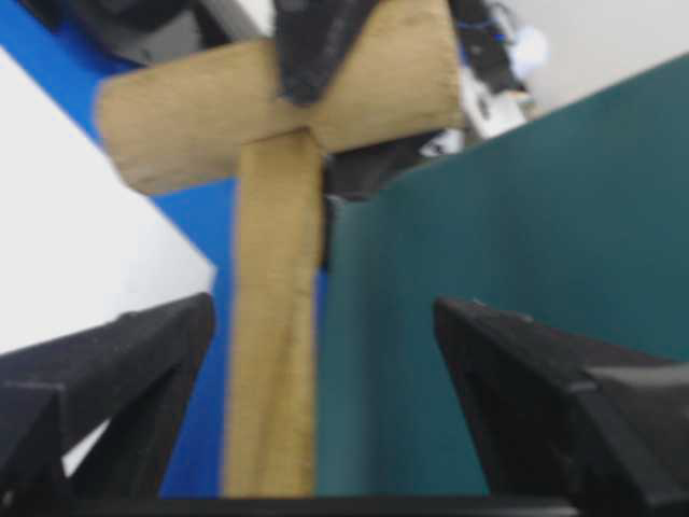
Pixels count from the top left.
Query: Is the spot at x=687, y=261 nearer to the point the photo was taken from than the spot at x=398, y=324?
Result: yes
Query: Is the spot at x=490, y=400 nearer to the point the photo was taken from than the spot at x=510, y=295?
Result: yes
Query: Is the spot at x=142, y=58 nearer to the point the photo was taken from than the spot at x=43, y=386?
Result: no
